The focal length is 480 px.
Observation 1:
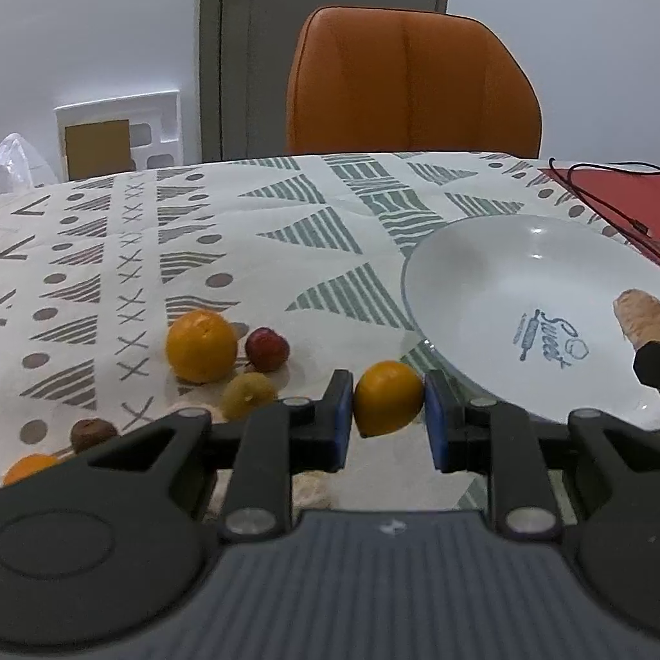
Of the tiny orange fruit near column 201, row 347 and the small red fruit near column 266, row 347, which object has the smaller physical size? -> The small red fruit
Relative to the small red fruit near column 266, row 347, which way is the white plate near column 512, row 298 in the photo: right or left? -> Right
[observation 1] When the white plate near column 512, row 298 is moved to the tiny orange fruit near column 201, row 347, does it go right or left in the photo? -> Left
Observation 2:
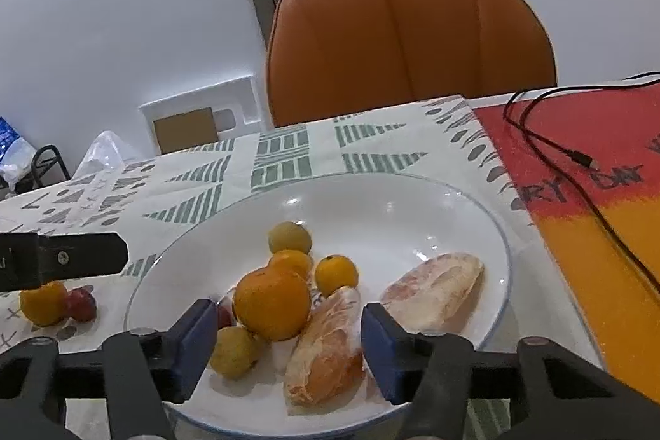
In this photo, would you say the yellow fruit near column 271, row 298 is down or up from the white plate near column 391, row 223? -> Down
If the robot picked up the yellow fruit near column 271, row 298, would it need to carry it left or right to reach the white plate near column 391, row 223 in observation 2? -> Right
